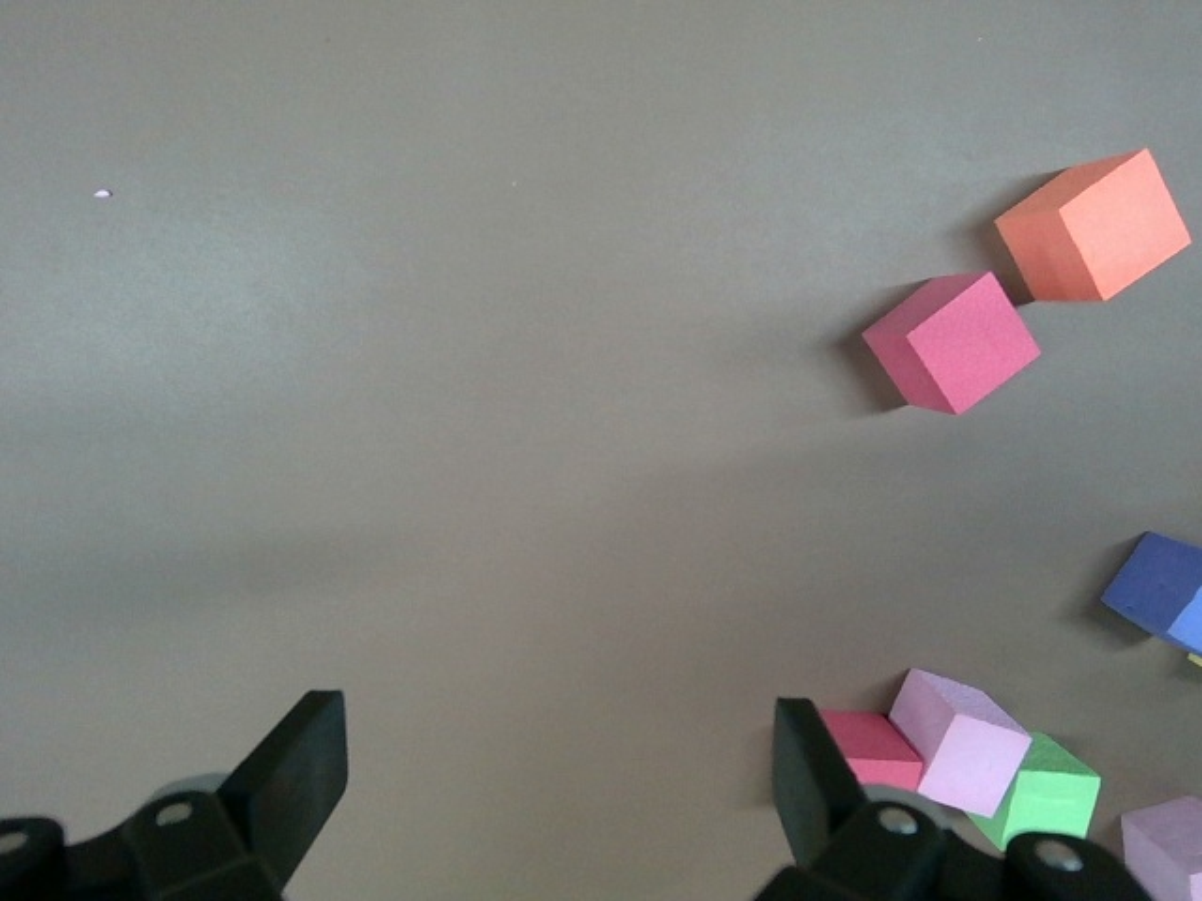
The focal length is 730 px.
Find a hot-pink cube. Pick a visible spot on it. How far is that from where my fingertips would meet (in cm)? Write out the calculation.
Where the fingertips would meet: pixel (561, 733), depth ≈ 16.4 cm
Hot-pink cube: pixel (953, 342), depth ≈ 41.4 cm
Forward = object depth - fingertip depth = 41.4 - 16.4 = 25.0 cm
Right of the fingertips ≈ 20.8 cm
Down from the fingertips ≈ -12.9 cm
Straight-line distance = √(forward² + right² + down²) = √(25.0² + 20.8² + (-12.9)²) = 35.0 cm
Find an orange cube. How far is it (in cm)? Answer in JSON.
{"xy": [1099, 226], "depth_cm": 40.8}
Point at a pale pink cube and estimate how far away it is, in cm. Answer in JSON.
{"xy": [970, 746], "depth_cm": 46.9}
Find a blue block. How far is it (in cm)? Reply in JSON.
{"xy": [1154, 590], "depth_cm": 48.7}
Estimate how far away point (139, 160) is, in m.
0.412
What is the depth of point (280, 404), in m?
0.446
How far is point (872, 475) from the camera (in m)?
0.489
